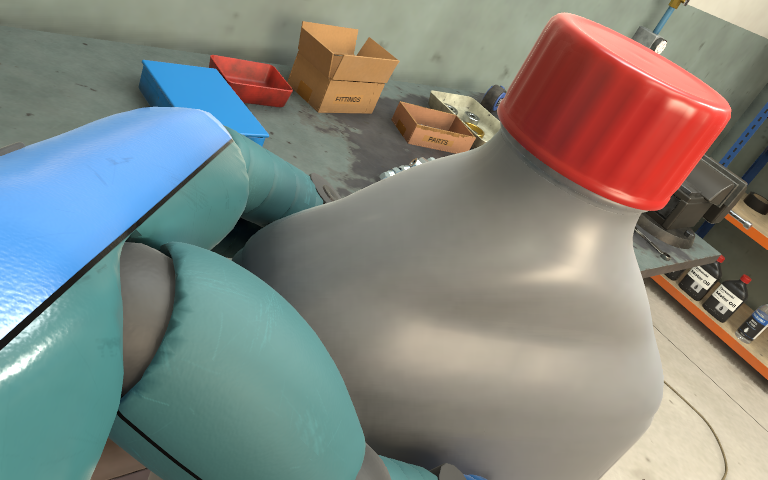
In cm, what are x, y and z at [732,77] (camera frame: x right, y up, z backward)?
(149.9, 69.9, -276.0)

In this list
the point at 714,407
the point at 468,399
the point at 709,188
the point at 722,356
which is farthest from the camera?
the point at 722,356

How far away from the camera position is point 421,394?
0.13 metres

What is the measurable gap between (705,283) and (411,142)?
2.14m

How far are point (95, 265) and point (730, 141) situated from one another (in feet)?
11.71

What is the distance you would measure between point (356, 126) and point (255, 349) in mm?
1196

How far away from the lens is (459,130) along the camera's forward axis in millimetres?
1395

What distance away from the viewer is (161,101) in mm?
959

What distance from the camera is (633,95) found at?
0.356 ft

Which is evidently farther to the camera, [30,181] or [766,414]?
[766,414]

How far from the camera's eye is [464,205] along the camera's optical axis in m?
0.13

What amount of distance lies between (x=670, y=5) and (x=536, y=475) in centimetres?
220.7

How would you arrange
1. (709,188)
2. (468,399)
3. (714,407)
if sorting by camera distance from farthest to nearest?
(714,407) → (709,188) → (468,399)

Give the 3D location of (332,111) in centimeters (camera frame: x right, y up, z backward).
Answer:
(-10.1, 25.2, -125.8)

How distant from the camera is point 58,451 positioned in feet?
0.21

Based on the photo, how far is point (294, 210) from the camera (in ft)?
0.52

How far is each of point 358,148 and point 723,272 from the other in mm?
2706

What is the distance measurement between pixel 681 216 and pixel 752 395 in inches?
64.67

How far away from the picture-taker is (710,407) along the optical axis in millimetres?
2446

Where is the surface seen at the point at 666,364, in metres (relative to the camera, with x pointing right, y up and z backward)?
(1.130, -0.498, -2.567)

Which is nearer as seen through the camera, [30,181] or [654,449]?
[30,181]

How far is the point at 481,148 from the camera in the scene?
139 millimetres

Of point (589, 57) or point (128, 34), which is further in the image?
point (128, 34)
